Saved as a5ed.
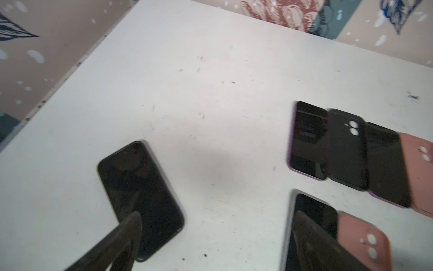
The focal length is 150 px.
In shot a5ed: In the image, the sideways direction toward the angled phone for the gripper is right.
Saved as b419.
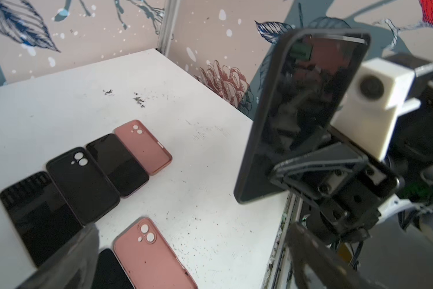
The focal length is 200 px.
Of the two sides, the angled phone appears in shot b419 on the left.
